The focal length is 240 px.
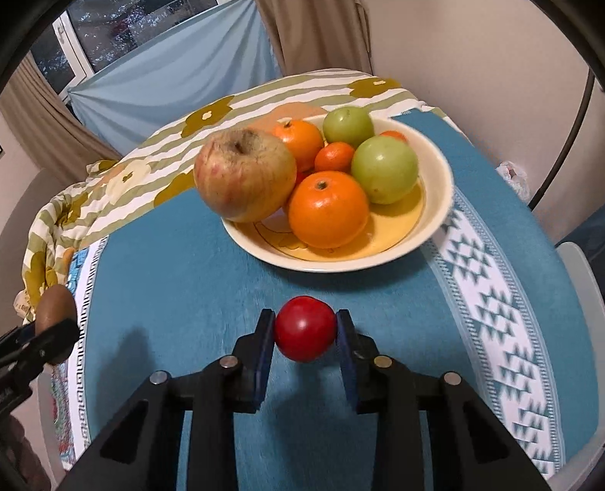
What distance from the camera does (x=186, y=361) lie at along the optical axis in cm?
15.4

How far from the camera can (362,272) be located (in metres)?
0.167

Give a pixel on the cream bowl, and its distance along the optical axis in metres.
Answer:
[441,180], 0.161 metres

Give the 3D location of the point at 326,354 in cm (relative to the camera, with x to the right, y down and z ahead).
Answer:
(1.5, 7.0, 14.0)

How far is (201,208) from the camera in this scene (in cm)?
25.3

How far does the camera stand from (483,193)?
0.571ft

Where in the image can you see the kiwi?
(53, 306)

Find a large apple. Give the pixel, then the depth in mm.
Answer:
(245, 174), 133 mm

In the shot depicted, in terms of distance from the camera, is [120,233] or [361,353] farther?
[120,233]

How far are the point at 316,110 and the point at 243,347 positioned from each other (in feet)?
2.578

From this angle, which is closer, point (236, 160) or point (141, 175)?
point (236, 160)

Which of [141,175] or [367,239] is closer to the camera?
[367,239]

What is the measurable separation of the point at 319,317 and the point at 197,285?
13.3cm

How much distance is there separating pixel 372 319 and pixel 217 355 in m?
0.115

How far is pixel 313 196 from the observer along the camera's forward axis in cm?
15.0

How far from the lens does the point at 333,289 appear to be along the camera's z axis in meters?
0.164

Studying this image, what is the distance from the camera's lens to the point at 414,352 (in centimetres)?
12.7

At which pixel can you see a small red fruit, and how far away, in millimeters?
[305,334], 103 millimeters

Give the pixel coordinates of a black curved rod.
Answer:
(575, 129)

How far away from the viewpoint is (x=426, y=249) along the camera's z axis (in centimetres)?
16.4

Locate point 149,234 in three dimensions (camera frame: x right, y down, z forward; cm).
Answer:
(-19.6, -1.6, 25.6)

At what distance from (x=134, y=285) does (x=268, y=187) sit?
199 mm
